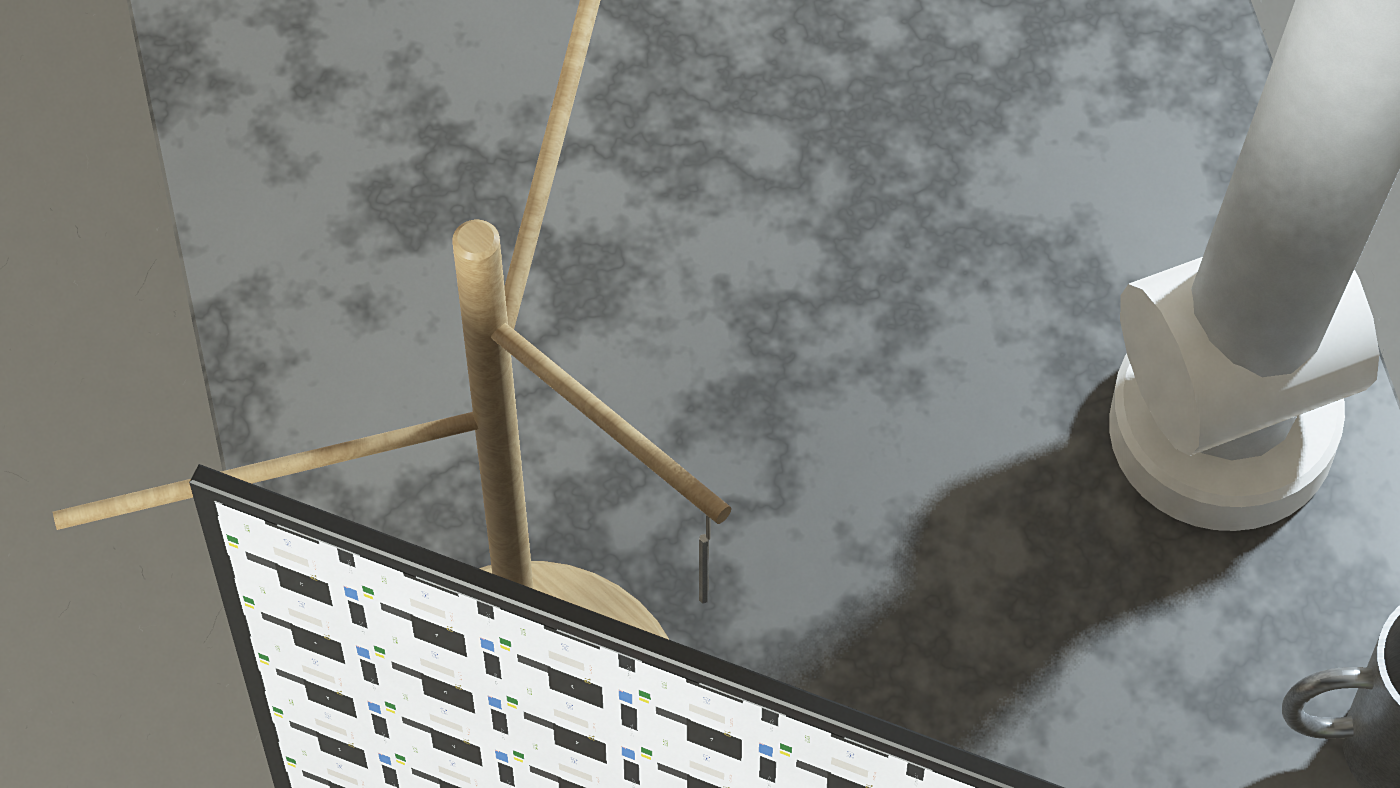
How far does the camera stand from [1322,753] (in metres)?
1.773

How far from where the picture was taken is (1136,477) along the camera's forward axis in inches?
71.82

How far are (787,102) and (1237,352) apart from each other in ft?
1.108

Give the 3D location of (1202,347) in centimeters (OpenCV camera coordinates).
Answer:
(23.3, -2.2, 171.6)

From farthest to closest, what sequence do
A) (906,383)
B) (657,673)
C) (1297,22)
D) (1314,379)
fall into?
(906,383) > (1314,379) > (1297,22) > (657,673)

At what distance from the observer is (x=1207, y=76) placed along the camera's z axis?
6.394 ft

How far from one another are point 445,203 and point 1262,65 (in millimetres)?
436

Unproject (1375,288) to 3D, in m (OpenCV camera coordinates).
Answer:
(0.507, -0.079, 2.780)

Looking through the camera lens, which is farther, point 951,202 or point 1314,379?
point 951,202

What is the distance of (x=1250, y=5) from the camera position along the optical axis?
1970mm

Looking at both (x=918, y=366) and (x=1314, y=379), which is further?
(x=918, y=366)

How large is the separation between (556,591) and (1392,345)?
1.133 meters

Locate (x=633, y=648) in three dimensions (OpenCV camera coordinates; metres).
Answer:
(-0.023, 0.089, 1.289)

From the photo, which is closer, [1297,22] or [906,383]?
[1297,22]

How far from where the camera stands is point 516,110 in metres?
1.939

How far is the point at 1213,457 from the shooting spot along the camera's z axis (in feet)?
5.929

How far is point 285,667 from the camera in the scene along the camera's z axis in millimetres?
1446

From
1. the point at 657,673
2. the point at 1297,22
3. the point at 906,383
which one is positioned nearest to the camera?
the point at 657,673

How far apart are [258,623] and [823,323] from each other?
53.5 cm

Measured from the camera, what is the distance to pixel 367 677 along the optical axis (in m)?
1.419

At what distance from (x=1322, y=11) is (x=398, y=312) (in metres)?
0.604

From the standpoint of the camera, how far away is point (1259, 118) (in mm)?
1556

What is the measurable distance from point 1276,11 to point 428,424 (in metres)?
1.539
